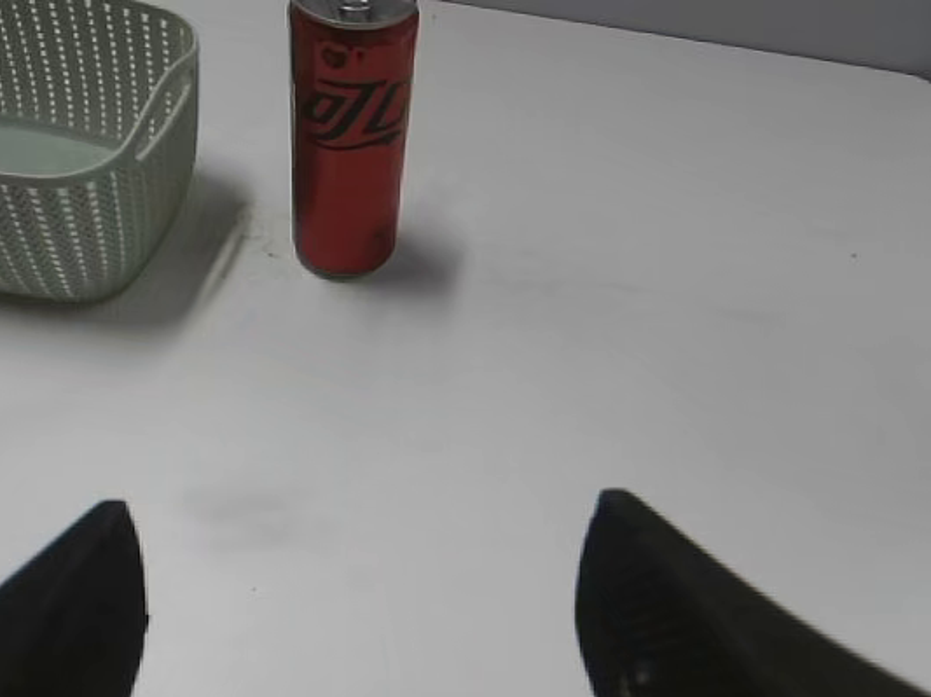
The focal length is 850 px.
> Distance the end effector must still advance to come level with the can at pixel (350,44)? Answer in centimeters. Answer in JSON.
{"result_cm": 27}
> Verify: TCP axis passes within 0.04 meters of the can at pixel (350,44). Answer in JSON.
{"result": false}
